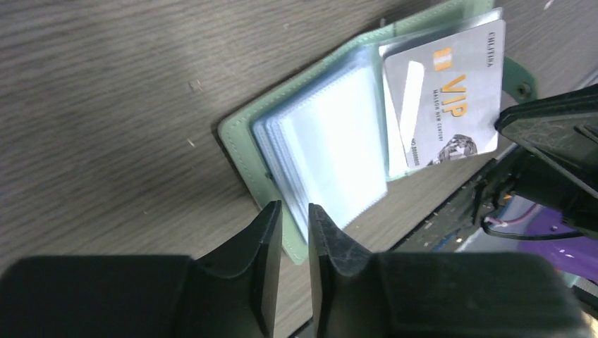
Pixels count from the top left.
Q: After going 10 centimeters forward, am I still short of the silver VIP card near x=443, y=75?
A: no
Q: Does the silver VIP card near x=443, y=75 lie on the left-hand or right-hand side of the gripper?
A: right
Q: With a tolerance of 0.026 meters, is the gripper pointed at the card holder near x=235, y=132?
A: no
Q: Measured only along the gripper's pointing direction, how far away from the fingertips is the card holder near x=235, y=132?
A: 1.0 centimeters
